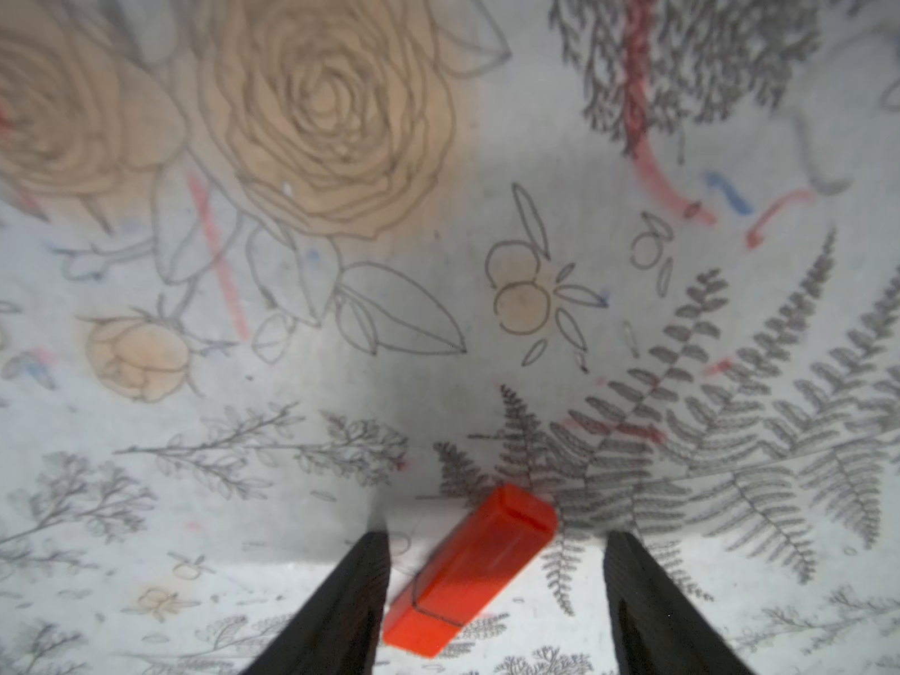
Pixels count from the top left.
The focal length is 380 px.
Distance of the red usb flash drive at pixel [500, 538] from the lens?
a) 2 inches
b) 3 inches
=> b
